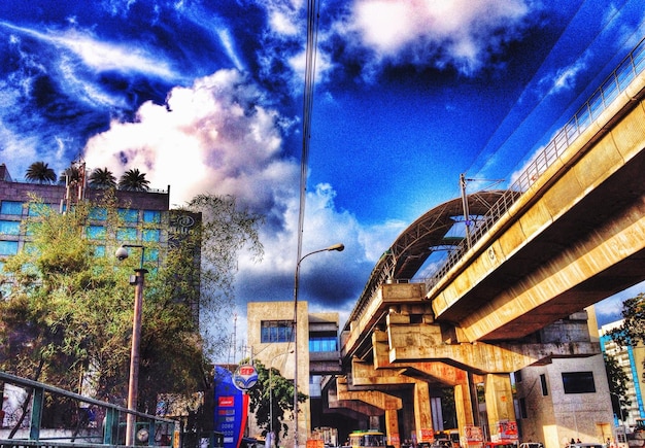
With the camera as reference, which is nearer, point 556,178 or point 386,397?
point 556,178

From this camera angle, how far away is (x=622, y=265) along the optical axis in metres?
20.2

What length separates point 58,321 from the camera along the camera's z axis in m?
24.0

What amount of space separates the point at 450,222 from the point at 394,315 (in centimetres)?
805

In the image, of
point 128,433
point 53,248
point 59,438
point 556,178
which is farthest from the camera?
point 53,248

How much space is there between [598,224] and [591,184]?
3002 mm

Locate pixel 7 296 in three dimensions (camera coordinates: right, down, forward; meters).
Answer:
(-14.45, 3.31, 27.52)

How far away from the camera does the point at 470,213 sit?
40469 mm

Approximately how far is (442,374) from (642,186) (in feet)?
90.0

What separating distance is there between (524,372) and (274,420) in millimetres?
25789

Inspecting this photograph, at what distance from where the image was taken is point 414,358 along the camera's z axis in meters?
37.4

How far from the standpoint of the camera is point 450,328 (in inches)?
1496

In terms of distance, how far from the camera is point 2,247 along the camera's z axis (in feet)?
233

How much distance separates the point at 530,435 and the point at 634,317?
1950 cm

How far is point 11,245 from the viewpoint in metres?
71.2

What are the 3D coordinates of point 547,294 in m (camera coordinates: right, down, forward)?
(9.35, 2.91, 24.89)

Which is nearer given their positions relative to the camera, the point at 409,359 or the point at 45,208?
the point at 45,208

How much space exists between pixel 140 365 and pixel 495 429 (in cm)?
2137

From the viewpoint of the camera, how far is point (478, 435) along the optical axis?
41344 mm

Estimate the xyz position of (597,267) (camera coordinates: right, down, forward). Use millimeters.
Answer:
(9636, 1519, 21031)

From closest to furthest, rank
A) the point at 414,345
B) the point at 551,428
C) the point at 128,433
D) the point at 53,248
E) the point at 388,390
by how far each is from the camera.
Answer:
the point at 128,433 < the point at 53,248 < the point at 414,345 < the point at 551,428 < the point at 388,390

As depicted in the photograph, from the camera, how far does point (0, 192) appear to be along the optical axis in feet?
241

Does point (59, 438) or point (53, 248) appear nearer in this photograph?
point (59, 438)
